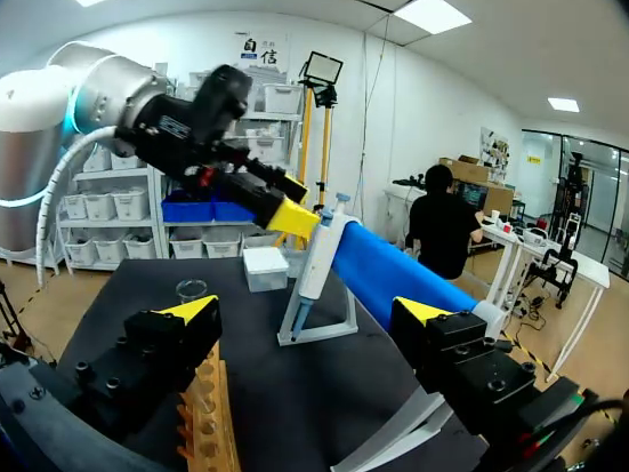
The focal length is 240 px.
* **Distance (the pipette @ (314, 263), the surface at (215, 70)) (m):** 0.24
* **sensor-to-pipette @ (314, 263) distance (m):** 0.31
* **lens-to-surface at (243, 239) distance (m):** 2.06
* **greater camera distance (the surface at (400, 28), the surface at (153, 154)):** surface at (400, 28)
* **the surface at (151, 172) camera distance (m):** 1.48
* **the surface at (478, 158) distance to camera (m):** 3.21
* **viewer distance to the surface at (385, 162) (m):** 2.70
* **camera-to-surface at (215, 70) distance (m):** 0.16
